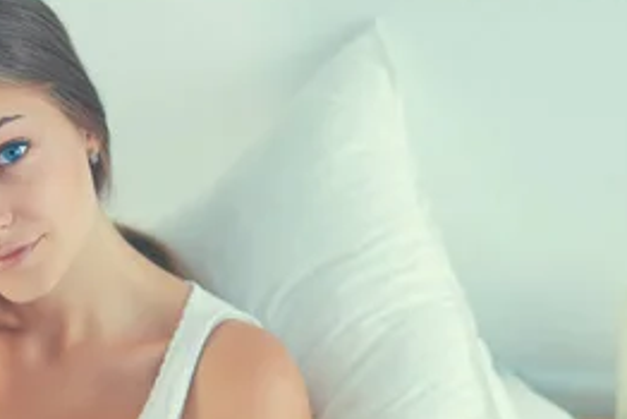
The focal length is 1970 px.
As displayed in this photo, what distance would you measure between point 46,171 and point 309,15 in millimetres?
484

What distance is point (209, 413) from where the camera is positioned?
4.58 feet

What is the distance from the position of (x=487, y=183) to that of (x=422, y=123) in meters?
0.08

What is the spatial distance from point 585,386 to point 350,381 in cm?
43

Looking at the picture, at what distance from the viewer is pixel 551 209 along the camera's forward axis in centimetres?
179

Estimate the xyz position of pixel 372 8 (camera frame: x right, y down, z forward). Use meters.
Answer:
(0.05, -0.18, 1.76)

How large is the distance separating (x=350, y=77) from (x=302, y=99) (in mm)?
47

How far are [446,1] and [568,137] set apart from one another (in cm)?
16

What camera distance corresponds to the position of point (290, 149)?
1653 mm

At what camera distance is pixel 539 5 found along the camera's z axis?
172 centimetres

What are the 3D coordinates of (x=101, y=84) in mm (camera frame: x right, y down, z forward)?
(-197, -115, 1839)

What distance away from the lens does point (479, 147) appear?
5.84 feet

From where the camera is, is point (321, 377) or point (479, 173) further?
point (479, 173)

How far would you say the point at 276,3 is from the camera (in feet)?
5.84

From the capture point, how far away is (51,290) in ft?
4.82

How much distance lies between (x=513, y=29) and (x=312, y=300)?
342 millimetres

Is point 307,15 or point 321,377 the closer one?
point 321,377

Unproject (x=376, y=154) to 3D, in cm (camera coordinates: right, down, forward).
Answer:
(5, -5, 165)

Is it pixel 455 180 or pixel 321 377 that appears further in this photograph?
pixel 455 180

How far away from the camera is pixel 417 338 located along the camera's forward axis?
1490mm

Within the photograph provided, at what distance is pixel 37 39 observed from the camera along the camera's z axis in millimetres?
1378
